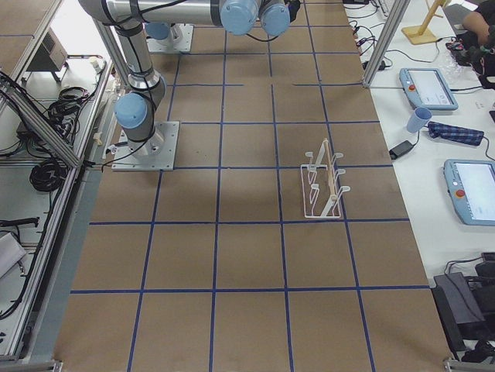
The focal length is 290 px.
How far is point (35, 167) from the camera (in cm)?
192.7
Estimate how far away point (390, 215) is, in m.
1.067
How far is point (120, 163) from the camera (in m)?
1.177
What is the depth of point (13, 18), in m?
1.647
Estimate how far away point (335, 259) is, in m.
0.996
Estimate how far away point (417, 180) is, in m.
1.231
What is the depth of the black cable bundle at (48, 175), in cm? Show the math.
Endpoints: (29, 175), (66, 175)
Physical size ≈ 24.1 cm
Size in the image = 66 - 29 = 37 px
Depth = focal length · physical size / size in the image = 290 · 24.1 / 37 = 188.9 cm
